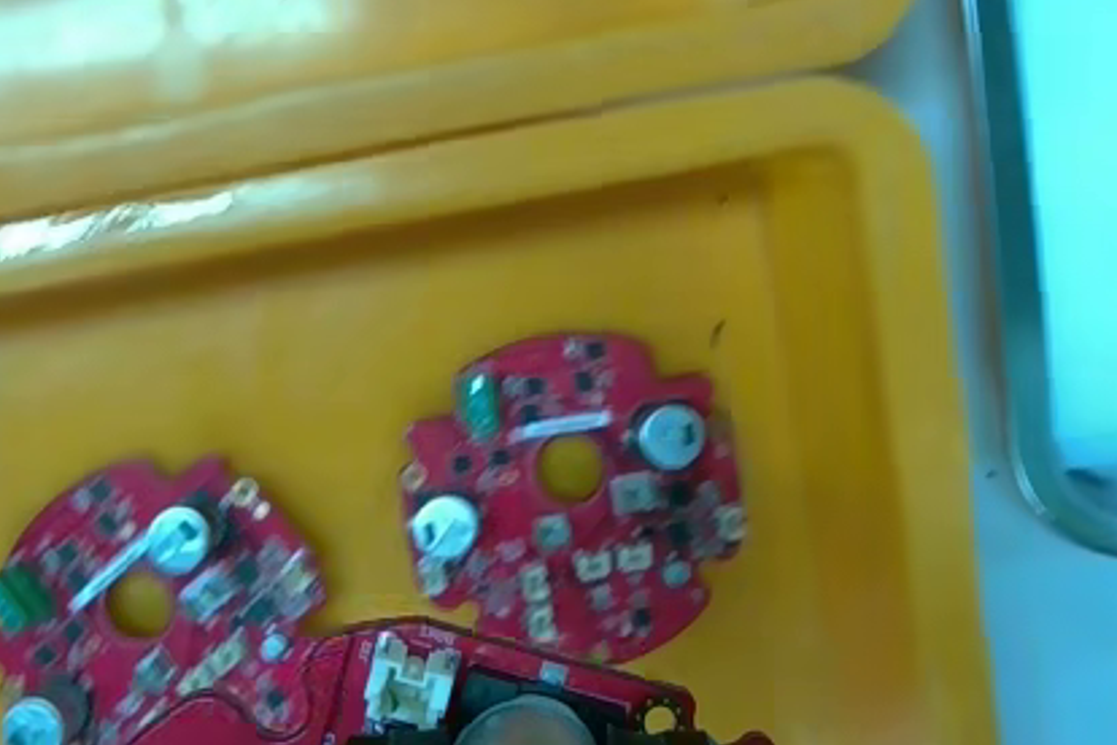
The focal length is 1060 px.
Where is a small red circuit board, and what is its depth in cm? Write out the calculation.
Location: (632, 565)
Endpoints: (403, 496), (740, 496)
Span in the image = 740 − 403 = 337 px
Actual span ≈ 9.2 cm
Depth = focal length × actual span ÷ span in the image = 1060 × 9.2 ÷ 337 = 28.9 cm
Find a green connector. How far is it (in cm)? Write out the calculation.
Location: (17, 600)
Endpoints: (1, 575), (34, 624)
Span in the image = √((34 − 1)² + (624 − 575)²) = 59 px
Actual span ≈ 1.6 cm
Depth = focal length × actual span ÷ span in the image = 1060 × 1.6 ÷ 59 = 28.7 cm
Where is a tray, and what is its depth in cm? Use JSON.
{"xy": [808, 257], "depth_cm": 26.8}
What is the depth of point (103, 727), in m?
0.284
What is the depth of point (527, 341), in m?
0.290
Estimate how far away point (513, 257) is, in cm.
29.0
